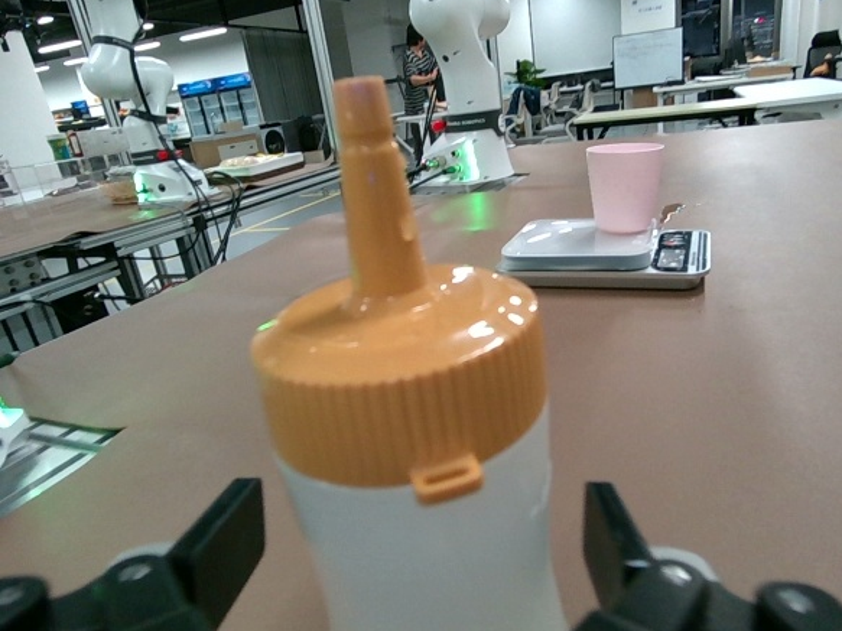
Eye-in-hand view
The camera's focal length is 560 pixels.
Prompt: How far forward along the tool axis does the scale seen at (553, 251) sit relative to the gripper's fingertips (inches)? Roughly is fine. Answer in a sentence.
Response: The approach depth from the fingertips to the scale seen at (553, 251) is about 15 inches.

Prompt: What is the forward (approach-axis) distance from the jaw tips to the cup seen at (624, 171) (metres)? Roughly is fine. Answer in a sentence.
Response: The fingertips would draw even with the cup seen at (624, 171) after a forward move of 0.39 metres.

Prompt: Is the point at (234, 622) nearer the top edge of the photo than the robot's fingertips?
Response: No.

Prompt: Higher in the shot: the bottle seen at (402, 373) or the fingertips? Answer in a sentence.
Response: In the shot, the bottle seen at (402, 373) appears higher than the fingertips.

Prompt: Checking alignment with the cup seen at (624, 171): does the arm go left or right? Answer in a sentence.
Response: Aligning the TCP with the cup seen at (624, 171) requires a shift to the right.

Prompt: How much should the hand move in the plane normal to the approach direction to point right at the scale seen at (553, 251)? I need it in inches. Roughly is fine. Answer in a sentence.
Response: The sideways and vertical offset from the gripper's axis to the scale seen at (553, 251) is 4 inches right and 2 inches up.

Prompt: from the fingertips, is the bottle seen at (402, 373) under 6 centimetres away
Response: No.

